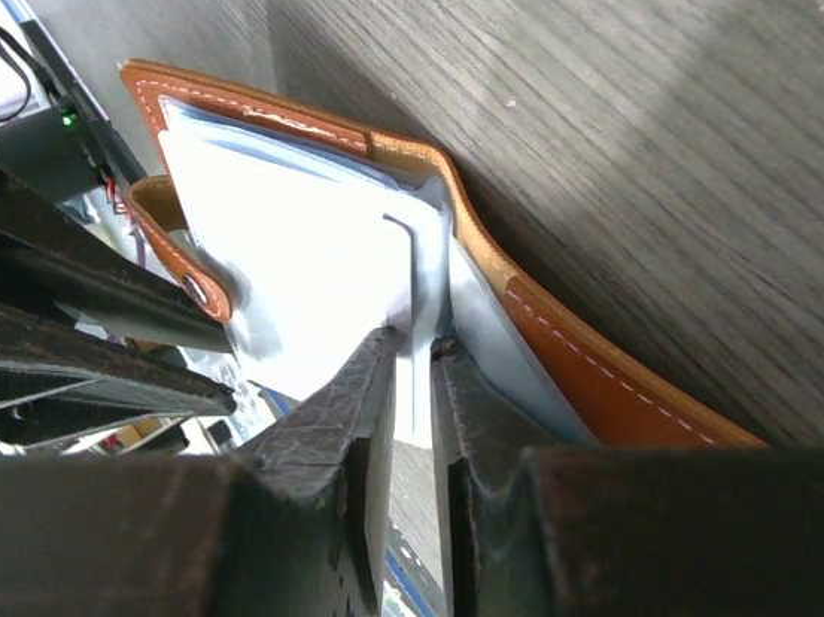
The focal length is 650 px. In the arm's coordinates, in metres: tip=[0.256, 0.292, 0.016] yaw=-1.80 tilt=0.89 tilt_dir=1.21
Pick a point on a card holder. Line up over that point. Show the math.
Card holder: at (635, 412)
Spot straight below the gripper: (443, 325)
Error right in the image ≈ 0.053 m
Error up in the image ≈ 0.035 m, ignoring height (the point only appears below the landing spot because of the viewpoint)
Image right, in the arm's axes = (cos(yaw), sin(yaw)) = (cos(-1.80), sin(-1.80)) = (-0.227, -0.974)
Image up, in the arm's axes = (-sin(yaw), cos(yaw)) = (0.974, -0.227)
Move = error right × image right + error up × image up = 0.053 × (-0.227, -0.974) + 0.035 × (0.974, -0.227) = (0.022, -0.060) m
Goal = tip + move = (0.256, 0.292) + (0.022, -0.060) = (0.278, 0.232) m
Length of the move = √(0.022² + (-0.060)²) = 0.064 m
Lined up before moving (within 0.02 m)? 0.064 ≥ 0.02, so no
